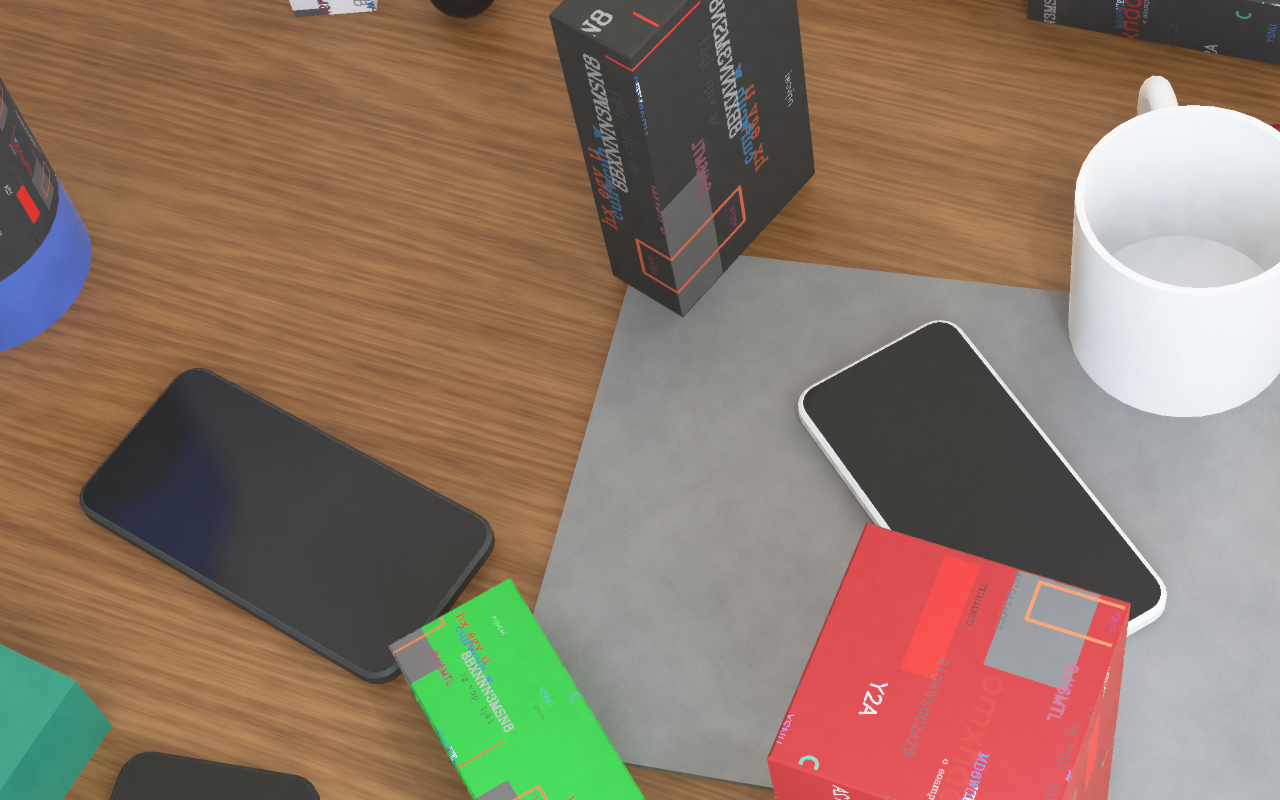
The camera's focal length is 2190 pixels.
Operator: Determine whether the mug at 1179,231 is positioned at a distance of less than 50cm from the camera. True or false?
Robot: false
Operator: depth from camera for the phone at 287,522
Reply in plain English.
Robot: Around 85.2cm.
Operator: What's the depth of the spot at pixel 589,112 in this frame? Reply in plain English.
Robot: I'd say 80.5cm.
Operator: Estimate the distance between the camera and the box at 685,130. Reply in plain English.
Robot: It's 81.0cm away.
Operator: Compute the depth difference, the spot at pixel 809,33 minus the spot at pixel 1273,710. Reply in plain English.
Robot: 19.8cm.
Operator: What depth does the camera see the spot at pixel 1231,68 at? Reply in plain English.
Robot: I'd say 92.0cm.
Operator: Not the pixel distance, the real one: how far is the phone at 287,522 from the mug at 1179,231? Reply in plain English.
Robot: It comes to 36.9cm.
